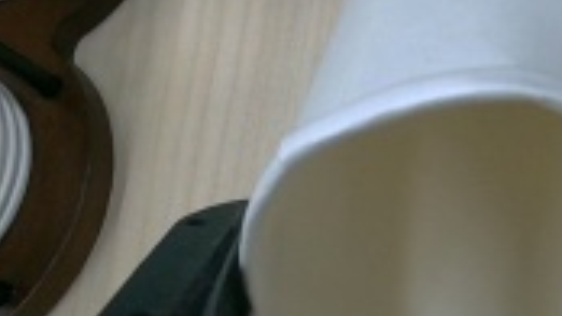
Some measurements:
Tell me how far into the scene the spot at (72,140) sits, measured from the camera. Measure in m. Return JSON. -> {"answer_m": 0.217}
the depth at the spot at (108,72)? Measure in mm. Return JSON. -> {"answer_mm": 236}
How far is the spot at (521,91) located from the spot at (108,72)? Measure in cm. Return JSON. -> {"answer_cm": 19.0}
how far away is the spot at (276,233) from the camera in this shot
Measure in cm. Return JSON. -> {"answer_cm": 7.9}
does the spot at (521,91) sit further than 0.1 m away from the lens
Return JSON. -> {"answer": false}
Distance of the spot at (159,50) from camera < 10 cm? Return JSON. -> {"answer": false}
